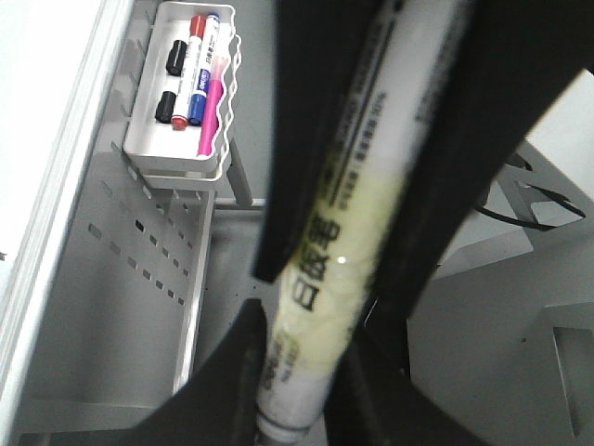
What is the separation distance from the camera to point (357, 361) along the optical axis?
0.085 metres

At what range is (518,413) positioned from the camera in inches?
20.47

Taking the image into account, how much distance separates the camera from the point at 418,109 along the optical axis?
7.3cm

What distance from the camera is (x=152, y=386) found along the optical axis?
515 mm

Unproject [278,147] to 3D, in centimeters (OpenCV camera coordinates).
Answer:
(-0.3, -0.9, 7.3)

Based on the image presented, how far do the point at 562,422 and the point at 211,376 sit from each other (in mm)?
502

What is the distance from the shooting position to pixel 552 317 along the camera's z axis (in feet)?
1.581

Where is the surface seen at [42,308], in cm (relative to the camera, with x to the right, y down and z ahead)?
(-12.6, 5.1, 22.8)

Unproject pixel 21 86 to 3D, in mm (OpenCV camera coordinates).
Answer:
(-152, -65, 255)

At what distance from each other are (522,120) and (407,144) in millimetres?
17

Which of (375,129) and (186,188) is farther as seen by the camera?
(186,188)

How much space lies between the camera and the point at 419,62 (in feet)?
0.230

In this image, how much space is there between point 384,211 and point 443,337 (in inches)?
27.45

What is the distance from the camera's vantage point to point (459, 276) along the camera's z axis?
0.677 metres

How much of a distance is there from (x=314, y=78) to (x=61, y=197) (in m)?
0.222

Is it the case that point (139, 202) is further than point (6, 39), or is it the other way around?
point (139, 202)

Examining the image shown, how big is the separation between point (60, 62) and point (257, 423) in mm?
257

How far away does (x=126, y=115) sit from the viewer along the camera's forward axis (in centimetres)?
44.1

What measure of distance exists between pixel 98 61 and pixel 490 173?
0.277 metres

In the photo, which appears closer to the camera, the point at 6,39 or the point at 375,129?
the point at 375,129

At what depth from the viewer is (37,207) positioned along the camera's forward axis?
0.241 m

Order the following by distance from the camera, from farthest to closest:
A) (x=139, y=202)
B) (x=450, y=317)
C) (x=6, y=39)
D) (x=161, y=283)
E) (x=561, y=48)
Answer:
(x=450, y=317) → (x=161, y=283) → (x=139, y=202) → (x=6, y=39) → (x=561, y=48)

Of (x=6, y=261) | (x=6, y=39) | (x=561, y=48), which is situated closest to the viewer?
(x=561, y=48)
